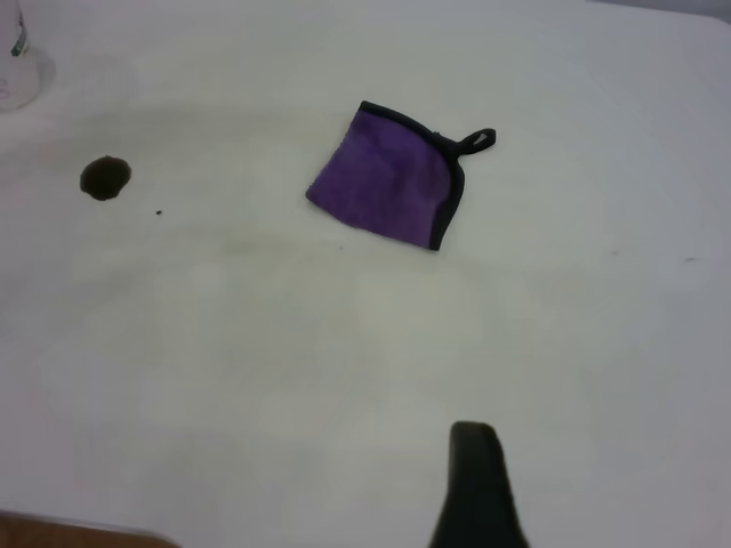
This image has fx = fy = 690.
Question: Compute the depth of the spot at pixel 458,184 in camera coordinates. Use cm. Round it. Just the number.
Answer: 59

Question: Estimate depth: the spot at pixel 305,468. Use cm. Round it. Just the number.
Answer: 47

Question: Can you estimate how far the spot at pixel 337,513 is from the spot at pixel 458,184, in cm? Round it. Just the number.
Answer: 29

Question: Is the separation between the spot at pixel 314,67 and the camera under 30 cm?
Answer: nope

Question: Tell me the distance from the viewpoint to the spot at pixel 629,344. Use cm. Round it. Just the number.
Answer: 52

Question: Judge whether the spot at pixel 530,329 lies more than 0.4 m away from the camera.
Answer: yep

